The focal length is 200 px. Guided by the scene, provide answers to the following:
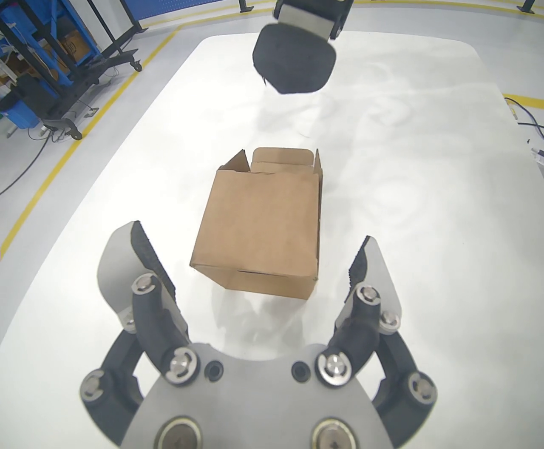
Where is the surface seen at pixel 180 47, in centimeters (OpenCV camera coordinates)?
(-81.7, -186.3, 199.3)

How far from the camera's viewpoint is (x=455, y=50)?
13.43 inches

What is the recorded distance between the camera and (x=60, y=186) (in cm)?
132.2

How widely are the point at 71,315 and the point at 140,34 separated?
3.81 meters

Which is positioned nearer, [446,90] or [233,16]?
[446,90]

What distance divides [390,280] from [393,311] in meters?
0.01

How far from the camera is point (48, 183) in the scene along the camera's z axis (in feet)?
4.49

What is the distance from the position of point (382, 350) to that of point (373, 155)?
243 millimetres

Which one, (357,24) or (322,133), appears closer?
(322,133)

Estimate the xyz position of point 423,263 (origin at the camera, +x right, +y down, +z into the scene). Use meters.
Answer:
(0.155, 0.033, 0.186)

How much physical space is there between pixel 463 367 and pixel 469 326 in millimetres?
34

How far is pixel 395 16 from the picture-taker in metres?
1.67

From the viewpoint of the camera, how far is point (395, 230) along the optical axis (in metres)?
0.20

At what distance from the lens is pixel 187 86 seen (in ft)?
1.25

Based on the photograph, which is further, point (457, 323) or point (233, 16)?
point (233, 16)

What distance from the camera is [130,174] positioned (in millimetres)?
295

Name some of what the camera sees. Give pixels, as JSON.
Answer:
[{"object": "blue rack", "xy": [76, 20]}]

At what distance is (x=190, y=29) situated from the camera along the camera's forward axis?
2.21 meters
